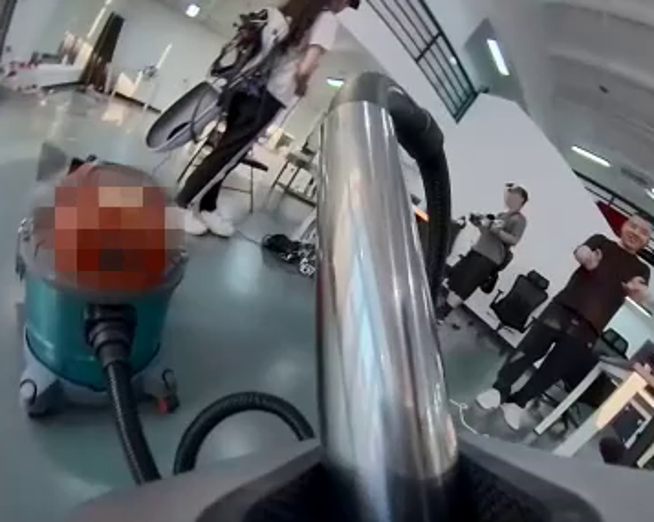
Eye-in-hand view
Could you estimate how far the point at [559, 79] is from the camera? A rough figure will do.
~477cm.

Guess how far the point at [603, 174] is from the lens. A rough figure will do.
~551cm.

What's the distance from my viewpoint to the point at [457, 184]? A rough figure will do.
~445cm.

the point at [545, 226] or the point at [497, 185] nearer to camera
The point at [545, 226].

